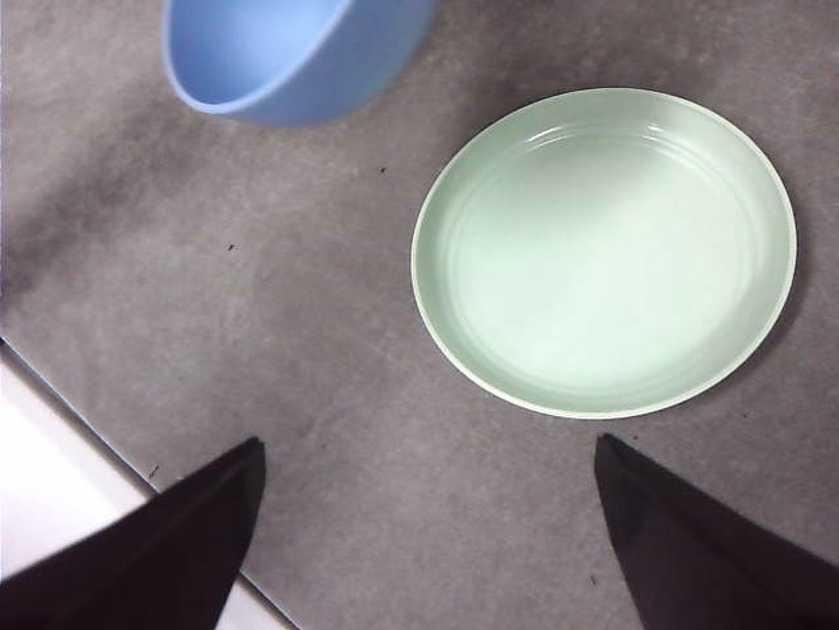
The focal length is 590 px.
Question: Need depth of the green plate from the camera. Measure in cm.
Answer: Around 34 cm.

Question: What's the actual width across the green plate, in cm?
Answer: Around 20 cm.

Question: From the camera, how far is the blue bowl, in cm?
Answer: Around 32 cm.

